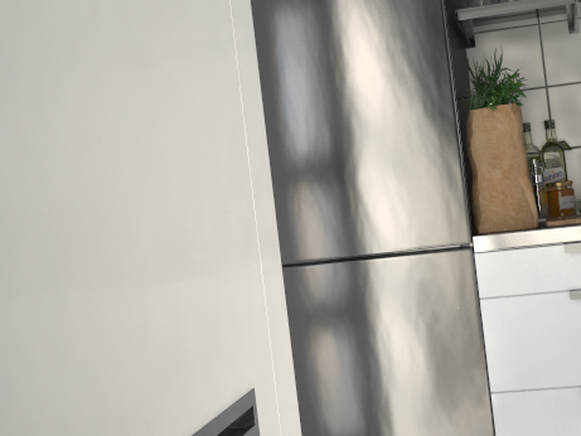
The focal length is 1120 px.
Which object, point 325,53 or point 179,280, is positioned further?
point 325,53

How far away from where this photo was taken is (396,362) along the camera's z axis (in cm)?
284

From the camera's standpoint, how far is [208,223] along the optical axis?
3.10 ft

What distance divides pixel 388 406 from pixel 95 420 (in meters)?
2.22

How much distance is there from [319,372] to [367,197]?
47 cm

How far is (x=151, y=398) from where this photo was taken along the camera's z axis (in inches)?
30.6

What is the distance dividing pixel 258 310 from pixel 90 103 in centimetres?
39

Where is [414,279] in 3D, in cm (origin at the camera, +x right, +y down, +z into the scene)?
(31, 15, 282)

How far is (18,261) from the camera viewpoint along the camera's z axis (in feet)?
2.00

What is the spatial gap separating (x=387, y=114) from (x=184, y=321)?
2006mm

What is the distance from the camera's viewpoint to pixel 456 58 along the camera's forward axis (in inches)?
118

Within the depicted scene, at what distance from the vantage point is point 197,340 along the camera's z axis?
34.8 inches

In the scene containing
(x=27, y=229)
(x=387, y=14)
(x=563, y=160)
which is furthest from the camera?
(x=563, y=160)

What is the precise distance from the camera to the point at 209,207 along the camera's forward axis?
0.95 metres

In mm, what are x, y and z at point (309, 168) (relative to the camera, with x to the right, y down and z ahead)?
(48, -128, 2862)

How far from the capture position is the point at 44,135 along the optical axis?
66cm

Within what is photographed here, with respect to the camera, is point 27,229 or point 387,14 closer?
point 27,229

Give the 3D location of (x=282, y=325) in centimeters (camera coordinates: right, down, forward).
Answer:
(-1, 11, 115)

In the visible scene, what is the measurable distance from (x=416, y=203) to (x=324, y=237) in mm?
251

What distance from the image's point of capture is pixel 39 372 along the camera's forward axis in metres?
0.62

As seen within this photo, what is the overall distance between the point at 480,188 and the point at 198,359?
6.80 ft

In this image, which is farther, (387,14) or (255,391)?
(387,14)

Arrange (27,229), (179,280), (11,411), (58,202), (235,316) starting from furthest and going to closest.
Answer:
(235,316)
(179,280)
(58,202)
(27,229)
(11,411)
